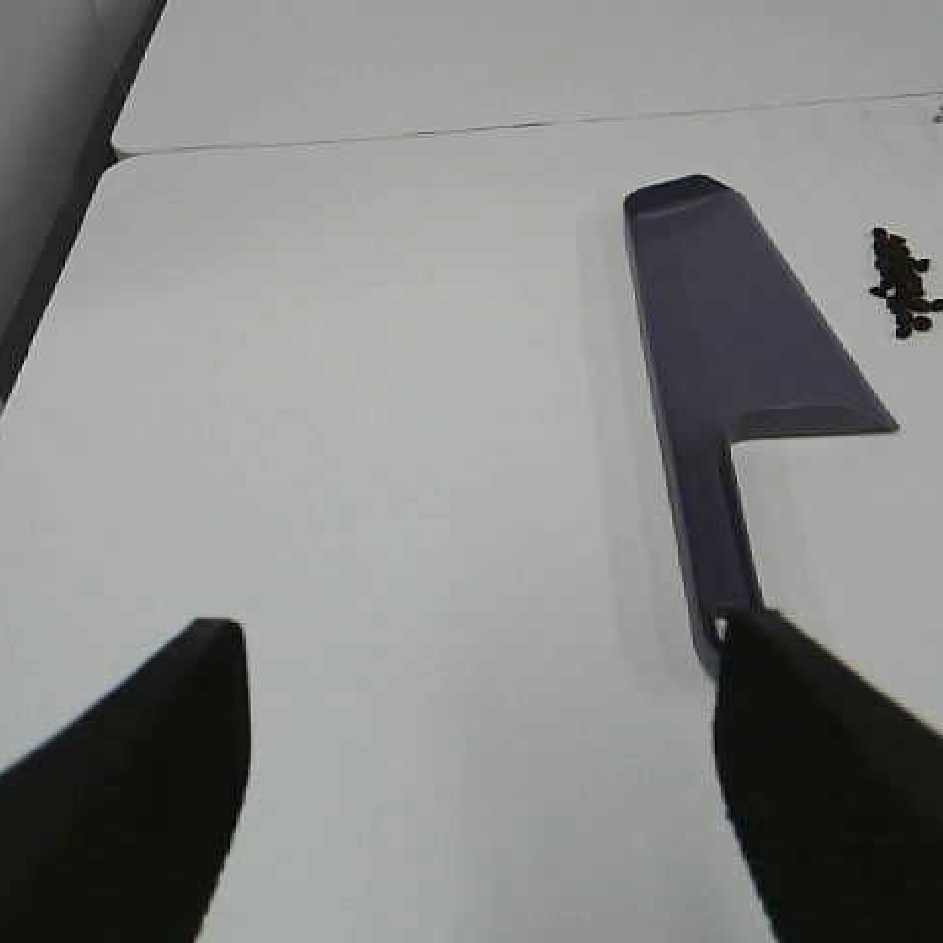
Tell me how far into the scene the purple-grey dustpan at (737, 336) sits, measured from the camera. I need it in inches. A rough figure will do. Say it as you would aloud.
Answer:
twenty-one inches
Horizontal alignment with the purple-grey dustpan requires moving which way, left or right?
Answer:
right
